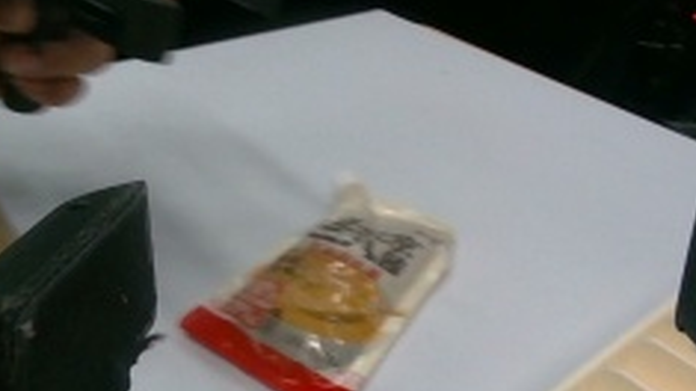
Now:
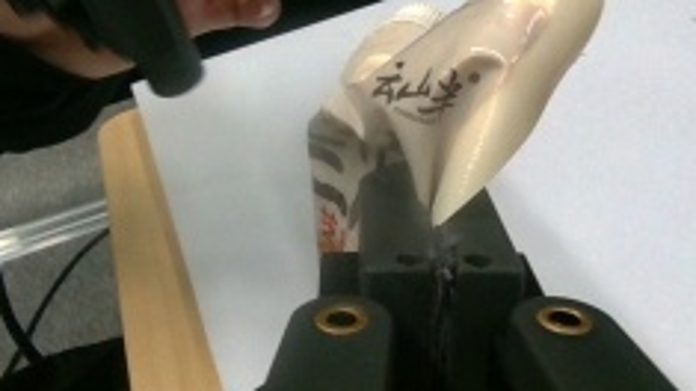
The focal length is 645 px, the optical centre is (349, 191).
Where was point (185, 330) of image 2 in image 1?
hidden
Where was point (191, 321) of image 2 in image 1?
hidden
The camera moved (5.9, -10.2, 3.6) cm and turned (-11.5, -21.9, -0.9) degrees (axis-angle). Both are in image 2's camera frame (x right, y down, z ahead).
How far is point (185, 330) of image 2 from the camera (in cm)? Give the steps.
Match in image 1: hidden, so can't triangulate
Estimated depth ≈ 37.1 cm
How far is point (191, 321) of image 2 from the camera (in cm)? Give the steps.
Match in image 1: hidden, so can't triangulate
Estimated depth ≈ 37.6 cm
